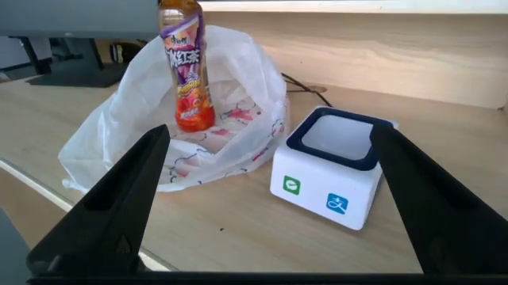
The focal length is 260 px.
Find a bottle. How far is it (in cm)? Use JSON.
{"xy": [185, 67], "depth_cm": 36.5}
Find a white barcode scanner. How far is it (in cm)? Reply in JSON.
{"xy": [333, 178], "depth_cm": 23.7}
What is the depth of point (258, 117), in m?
0.355
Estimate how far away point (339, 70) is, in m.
0.557
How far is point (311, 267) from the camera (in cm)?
22.0
